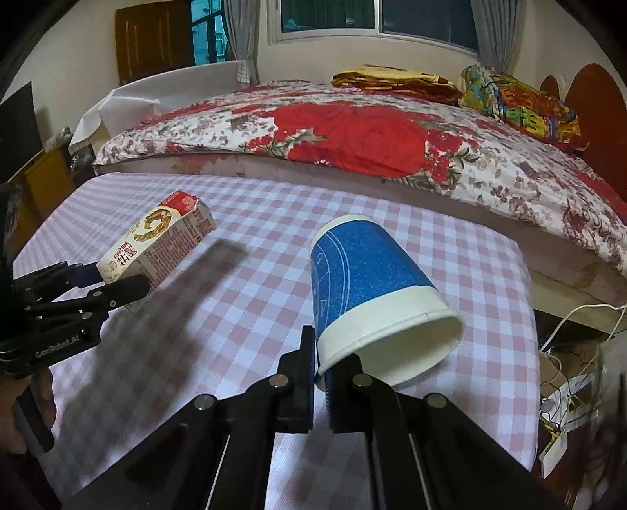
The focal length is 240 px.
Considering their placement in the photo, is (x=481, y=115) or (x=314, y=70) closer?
(x=481, y=115)

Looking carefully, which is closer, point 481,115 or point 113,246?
point 113,246

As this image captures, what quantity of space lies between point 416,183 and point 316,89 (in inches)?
26.78

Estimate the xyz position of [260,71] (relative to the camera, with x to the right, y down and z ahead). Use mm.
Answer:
(-474, -1687, 1481)

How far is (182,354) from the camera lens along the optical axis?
166 mm

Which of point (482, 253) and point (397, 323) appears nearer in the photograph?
point (397, 323)

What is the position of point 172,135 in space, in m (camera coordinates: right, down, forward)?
(-0.318, -0.297, 0.402)

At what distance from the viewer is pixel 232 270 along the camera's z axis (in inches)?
8.90

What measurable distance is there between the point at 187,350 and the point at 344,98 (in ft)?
2.064

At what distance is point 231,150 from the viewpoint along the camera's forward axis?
1.188 ft

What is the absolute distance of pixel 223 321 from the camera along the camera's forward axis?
0.613 feet

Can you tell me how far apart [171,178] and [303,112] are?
0.951ft

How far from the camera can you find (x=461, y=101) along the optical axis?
0.789 m

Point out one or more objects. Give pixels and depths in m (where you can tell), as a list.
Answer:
- red floral cover (352, 133): 0.309 m
- wooden cabinet (47, 181)

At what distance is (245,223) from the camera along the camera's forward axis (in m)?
0.277

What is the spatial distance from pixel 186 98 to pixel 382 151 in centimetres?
122.4

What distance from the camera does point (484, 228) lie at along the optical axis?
0.833 ft

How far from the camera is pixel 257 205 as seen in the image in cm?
30.1
